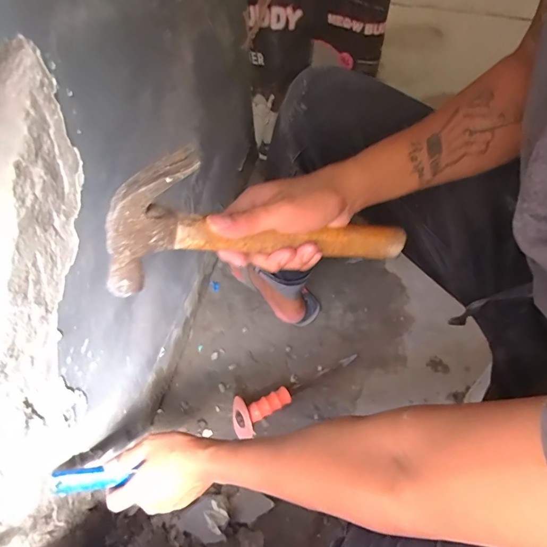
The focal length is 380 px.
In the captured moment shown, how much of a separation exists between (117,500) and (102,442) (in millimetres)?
125

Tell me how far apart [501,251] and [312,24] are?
0.690 m

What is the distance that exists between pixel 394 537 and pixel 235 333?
0.553m

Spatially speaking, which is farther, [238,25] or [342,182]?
[238,25]

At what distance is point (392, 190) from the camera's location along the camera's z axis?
34.6 cm

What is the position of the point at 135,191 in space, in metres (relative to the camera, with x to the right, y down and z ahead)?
(-0.095, -0.056, 0.259)

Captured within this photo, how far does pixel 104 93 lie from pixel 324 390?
0.575 m

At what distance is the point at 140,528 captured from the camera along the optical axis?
0.550 m

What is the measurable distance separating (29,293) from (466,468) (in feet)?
1.350

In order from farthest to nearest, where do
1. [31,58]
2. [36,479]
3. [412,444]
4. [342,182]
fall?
[36,479] → [31,58] → [342,182] → [412,444]

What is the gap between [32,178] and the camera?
0.390 metres

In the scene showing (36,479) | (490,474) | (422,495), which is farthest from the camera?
(36,479)

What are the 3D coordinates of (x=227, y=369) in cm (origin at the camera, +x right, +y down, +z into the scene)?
(-8.8, 18.3, 71.8)

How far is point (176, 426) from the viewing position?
65.1cm

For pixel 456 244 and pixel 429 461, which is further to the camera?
pixel 456 244

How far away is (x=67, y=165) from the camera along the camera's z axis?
1.401 ft

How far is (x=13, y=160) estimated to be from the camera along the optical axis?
369mm

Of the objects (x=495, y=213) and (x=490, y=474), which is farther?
(x=495, y=213)

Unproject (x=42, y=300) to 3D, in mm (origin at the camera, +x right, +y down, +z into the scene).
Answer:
(-250, 30, 406)

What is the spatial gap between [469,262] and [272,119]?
69.0cm

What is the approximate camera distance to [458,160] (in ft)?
1.143

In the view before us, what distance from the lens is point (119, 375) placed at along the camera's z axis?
553 mm

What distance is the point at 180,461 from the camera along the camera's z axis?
411 millimetres
